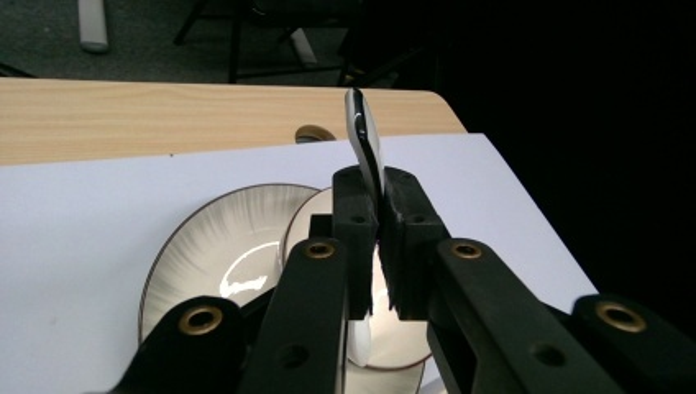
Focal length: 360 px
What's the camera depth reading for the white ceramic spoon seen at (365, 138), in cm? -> 9.8
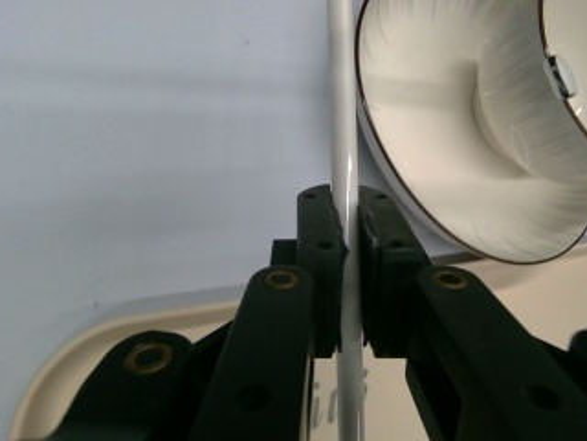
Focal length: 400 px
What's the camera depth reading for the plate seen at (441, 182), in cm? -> 21.8
